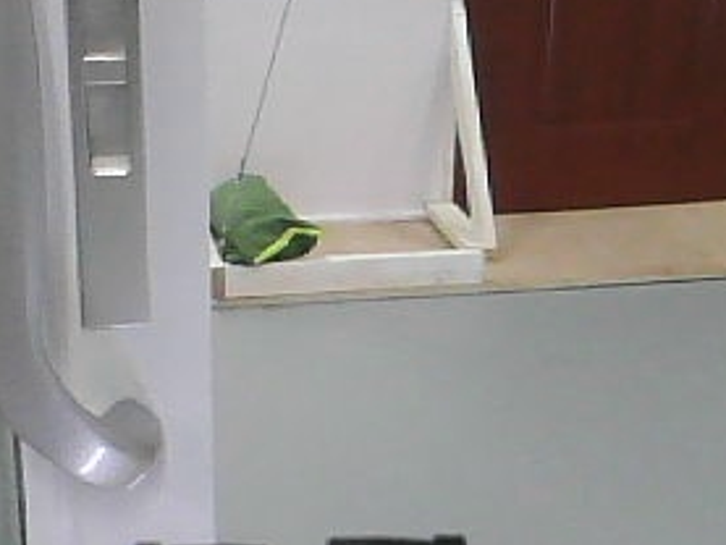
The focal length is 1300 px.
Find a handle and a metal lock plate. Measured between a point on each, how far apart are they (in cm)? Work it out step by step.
Handle: pixel (24, 231), depth ≈ 42.5 cm
Metal lock plate: pixel (108, 22), depth ≈ 45.6 cm
Difference in the image plane ≈ 7.9 cm
Depth difference = 45.6 − 42.5 = 3.1 cm
Distance = √(difference in the image plane² + depth difference²) = √(7.9² + 3.1²) = 8.5 cm
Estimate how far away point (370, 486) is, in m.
2.052
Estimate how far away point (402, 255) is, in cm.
286.6
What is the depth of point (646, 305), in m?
2.799
